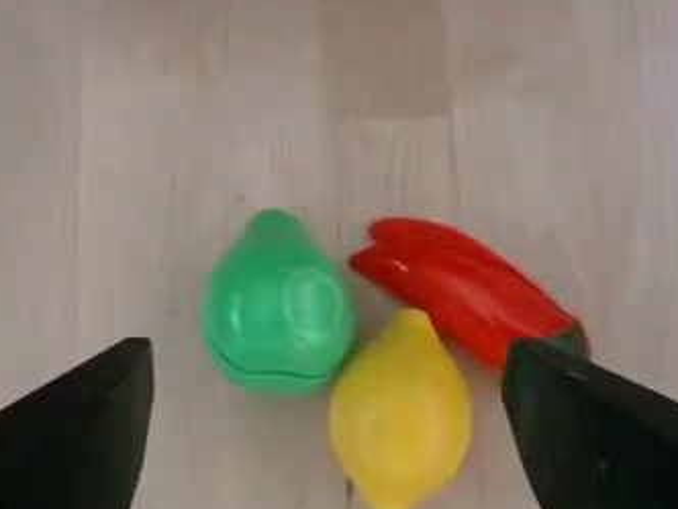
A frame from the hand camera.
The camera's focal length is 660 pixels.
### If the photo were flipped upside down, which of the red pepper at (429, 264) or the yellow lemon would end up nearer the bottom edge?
the red pepper

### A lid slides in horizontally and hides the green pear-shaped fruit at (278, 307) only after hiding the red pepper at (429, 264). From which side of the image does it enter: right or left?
right

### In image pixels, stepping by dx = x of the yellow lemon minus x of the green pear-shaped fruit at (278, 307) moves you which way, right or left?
right

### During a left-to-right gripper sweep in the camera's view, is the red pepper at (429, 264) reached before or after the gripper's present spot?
after

